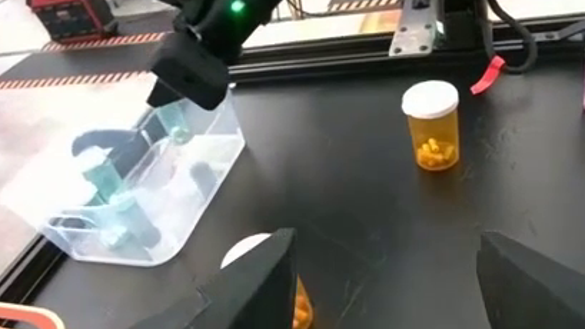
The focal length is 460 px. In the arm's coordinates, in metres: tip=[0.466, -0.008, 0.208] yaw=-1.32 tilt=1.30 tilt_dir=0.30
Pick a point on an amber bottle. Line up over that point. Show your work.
Amber bottle: at (429, 126)
Spot straight below the gripper: below the picture
Error right in the picture ≈ 0.035 m
Error up in the picture ≈ 0.248 m
Picture right, in the arm's axes = (cos(yaw), sin(yaw)) = (cos(-1.32), sin(-1.32)) = (0.248, -0.969)
Picture up, in the arm's axes = (-sin(yaw), cos(yaw)) = (0.969, 0.248)
Move = error right × picture right + error up × picture up = 0.035 × (0.248, -0.969) + 0.248 × (0.969, 0.248) = (0.249, 0.028) m
New position = tip + move = (0.466, -0.008) + (0.249, 0.028) = (0.715, 0.020) m
Distance to move = √(0.249² + 0.028²) = 0.251 m
Already lined up (within 0.02 m)? 0.251 ≥ 0.02, so no
